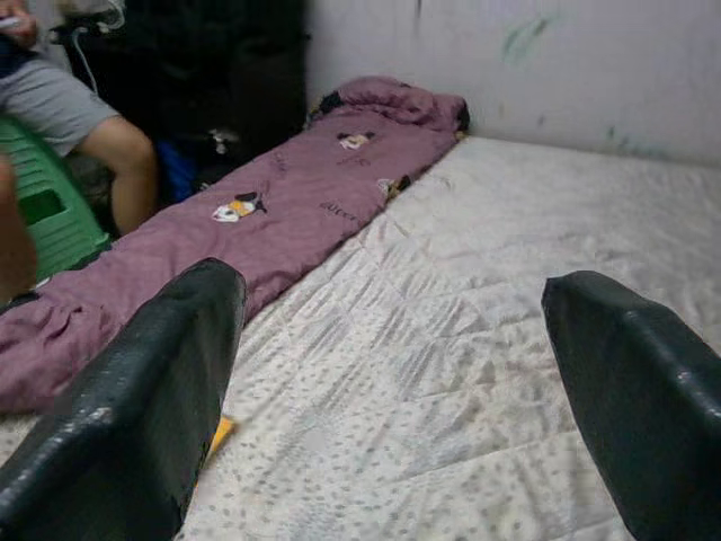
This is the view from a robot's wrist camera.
Estimate how far the point at (346, 452) lies from the point at (412, 102) in the physical scene. [cm]
110.4
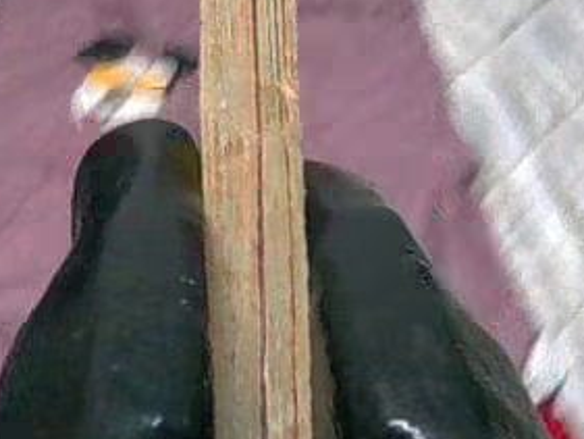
Estimate how far the point at (537, 240) lies from the point at (210, 65) in the physical scene. [cm]
52.8
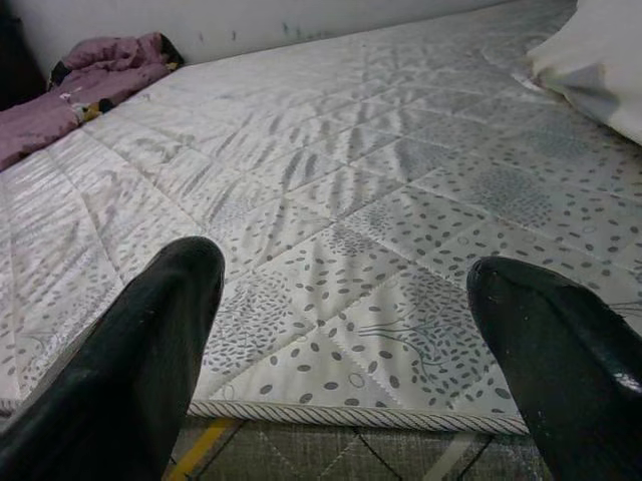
Estimate how far the point at (237, 363) lies from the point at (172, 55) in the physical scene. [cm]
139.8
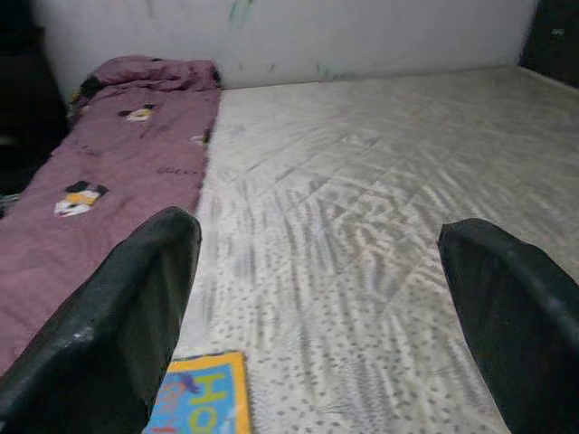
Estimate how far the point at (273, 283) lies from the point at (115, 98) in the physical scene. [cm]
99.8
